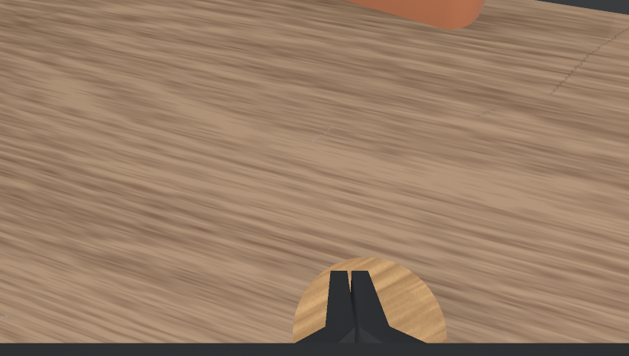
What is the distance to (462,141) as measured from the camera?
0.557ft

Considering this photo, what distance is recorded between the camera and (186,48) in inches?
7.73

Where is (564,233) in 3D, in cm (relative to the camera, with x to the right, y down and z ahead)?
(8.4, 1.9, 15.8)

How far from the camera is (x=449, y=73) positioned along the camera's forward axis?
0.577ft

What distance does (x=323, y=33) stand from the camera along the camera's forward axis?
7.39 inches

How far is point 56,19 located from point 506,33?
0.19 metres

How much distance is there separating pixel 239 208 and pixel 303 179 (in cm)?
2.7

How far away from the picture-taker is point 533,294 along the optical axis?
15.6 centimetres

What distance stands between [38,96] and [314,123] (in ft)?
0.40

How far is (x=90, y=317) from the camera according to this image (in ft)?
0.59

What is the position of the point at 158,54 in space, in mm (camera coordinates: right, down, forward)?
(-66, -52, 198)

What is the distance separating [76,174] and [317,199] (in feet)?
0.33

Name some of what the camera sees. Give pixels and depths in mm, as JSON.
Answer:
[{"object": "cylinder", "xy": [393, 292], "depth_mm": 134}]

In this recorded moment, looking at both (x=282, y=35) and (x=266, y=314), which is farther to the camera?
(x=282, y=35)

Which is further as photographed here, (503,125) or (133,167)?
(133,167)

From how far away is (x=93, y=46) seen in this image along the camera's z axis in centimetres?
20.4

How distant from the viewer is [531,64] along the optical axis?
0.17 meters
